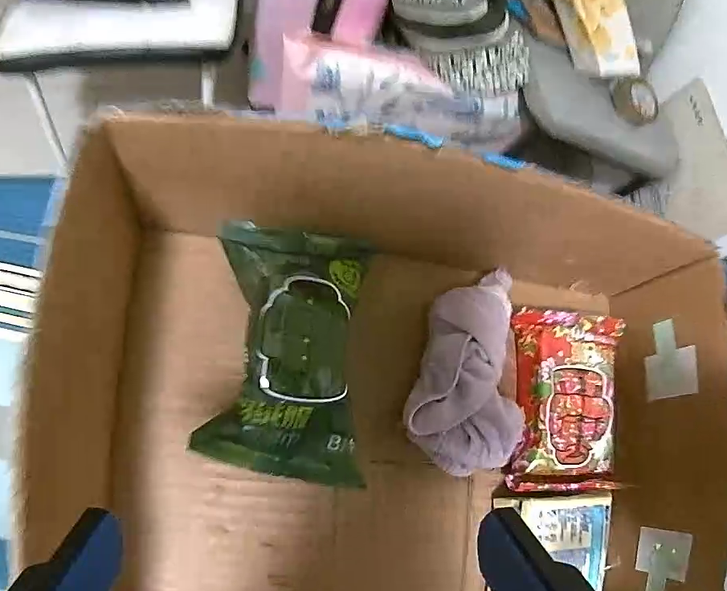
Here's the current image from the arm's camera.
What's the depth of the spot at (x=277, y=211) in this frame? 24 cm
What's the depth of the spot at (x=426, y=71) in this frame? 85 cm
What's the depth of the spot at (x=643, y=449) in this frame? 27 cm
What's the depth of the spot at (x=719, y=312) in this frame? 24 cm
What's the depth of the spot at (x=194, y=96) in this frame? 107 cm
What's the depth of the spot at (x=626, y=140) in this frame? 87 cm
